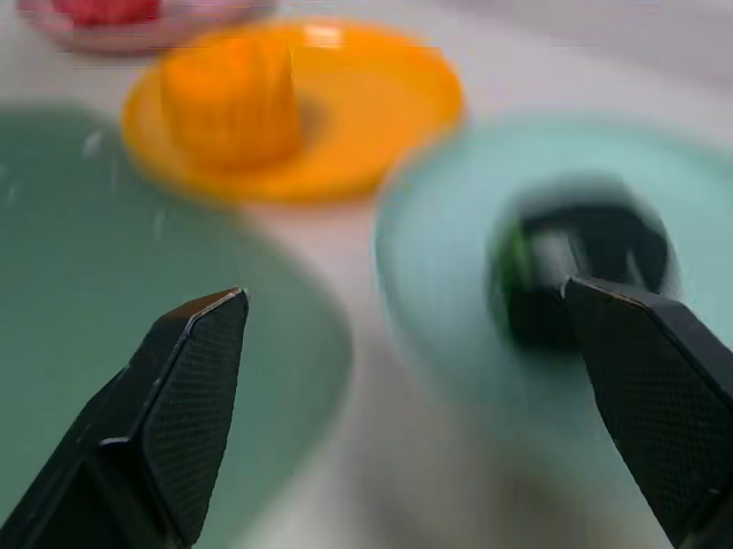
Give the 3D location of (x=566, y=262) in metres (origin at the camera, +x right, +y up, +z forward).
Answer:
(0.063, 0.004, 0.138)

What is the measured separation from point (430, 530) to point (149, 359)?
105 mm

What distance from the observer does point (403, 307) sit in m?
0.178

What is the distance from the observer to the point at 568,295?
3.94 inches

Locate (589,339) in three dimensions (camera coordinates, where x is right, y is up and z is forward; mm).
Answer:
(46, -13, 91)

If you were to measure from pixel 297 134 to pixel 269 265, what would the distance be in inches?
3.73

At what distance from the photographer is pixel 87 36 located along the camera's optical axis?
12.99 inches

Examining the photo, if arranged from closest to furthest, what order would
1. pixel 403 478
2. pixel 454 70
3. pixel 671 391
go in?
pixel 671 391, pixel 403 478, pixel 454 70

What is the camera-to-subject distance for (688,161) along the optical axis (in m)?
0.230

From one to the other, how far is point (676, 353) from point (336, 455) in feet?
0.361

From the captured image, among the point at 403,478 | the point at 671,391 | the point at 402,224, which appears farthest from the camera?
the point at 402,224

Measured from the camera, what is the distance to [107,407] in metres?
0.060

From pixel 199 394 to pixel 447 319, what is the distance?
0.118 meters

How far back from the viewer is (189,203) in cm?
23.1

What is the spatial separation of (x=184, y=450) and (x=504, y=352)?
12.7cm

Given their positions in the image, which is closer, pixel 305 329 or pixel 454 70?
pixel 305 329

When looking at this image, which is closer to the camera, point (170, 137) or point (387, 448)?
point (387, 448)

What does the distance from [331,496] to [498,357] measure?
2.95 inches

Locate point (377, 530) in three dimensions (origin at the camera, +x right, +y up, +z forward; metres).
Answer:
(0.005, -0.076, 0.133)

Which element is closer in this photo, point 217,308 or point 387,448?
point 217,308

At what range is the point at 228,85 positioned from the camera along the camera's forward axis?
0.221m

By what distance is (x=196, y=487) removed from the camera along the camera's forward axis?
6.9 cm

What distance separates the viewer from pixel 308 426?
0.154m
